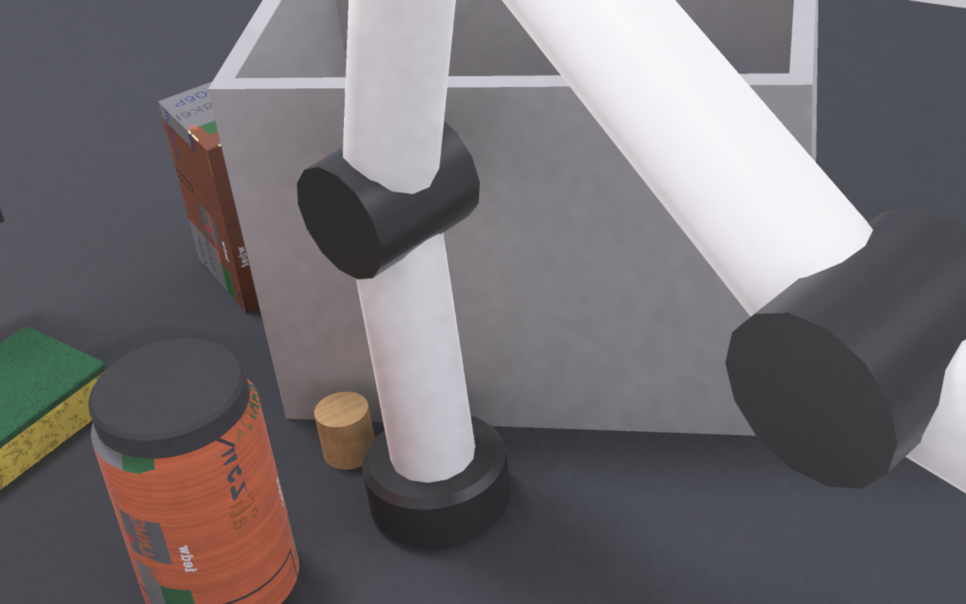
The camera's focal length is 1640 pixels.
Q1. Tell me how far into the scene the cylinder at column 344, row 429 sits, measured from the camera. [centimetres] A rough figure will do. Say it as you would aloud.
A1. Ninety centimetres.

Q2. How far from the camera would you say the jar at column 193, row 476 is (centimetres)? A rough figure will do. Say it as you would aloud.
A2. Seventy-six centimetres.

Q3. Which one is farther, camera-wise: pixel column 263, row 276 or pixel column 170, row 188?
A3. Pixel column 170, row 188.

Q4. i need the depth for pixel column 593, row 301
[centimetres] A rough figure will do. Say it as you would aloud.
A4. Eighty-seven centimetres.

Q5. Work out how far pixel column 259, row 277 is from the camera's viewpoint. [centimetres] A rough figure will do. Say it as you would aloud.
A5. Ninety centimetres.

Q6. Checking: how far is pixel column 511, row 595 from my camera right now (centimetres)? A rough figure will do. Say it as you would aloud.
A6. Eighty-three centimetres.

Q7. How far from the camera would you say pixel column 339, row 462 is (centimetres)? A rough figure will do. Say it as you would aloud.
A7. Ninety-one centimetres.

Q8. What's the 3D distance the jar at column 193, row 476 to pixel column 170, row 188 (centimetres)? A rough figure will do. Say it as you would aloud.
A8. Forty-six centimetres.

